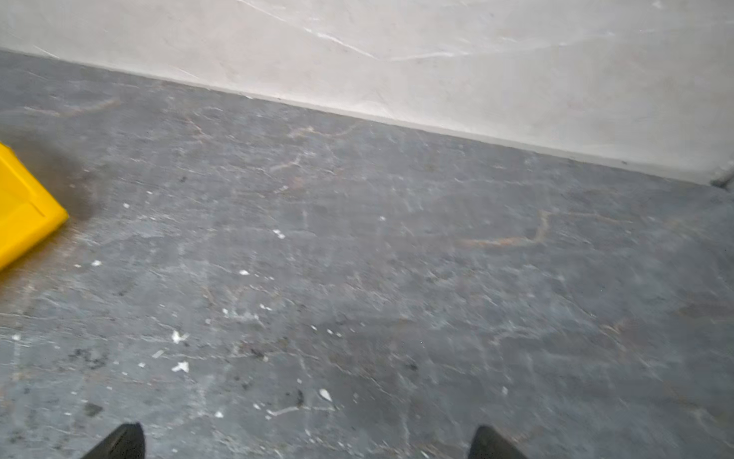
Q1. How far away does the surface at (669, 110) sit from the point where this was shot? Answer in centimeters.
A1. Approximately 45.0 centimeters.

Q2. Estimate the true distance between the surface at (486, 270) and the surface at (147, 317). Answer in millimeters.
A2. Approximately 303 millimeters.

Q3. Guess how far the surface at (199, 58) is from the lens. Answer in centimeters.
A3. Approximately 46.1 centimeters.

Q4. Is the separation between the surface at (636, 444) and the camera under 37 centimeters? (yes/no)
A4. Yes.

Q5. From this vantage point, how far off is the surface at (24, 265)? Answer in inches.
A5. Approximately 10.1 inches.

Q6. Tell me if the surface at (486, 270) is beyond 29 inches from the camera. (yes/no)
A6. No.

